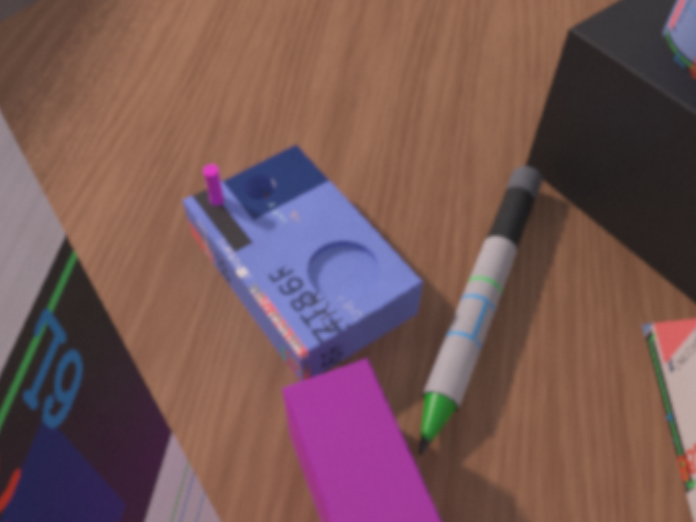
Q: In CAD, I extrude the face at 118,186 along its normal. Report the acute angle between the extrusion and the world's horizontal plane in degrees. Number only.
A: 90
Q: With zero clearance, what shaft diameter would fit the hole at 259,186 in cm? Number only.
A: 1.3
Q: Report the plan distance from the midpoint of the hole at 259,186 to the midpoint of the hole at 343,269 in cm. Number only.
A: 5.1
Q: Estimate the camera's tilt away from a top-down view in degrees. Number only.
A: 35
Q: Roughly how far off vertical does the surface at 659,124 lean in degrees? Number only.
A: 0
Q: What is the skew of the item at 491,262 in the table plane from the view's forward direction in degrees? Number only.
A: 23
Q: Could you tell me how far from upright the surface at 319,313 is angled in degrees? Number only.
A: 90
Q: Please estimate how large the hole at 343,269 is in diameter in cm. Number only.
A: 2.6
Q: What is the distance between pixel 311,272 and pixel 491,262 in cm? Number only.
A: 6.8
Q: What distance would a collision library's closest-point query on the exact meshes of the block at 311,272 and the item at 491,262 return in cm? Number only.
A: 1.4
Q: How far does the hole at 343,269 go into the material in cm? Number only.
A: 0.3
